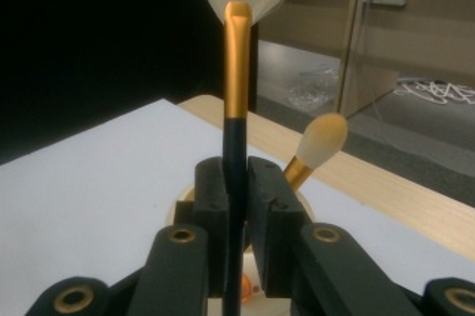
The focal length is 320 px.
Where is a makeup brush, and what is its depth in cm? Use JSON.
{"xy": [324, 138], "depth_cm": 19.8}
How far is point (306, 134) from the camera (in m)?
0.206
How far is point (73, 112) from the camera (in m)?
0.538
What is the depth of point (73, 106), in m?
0.535
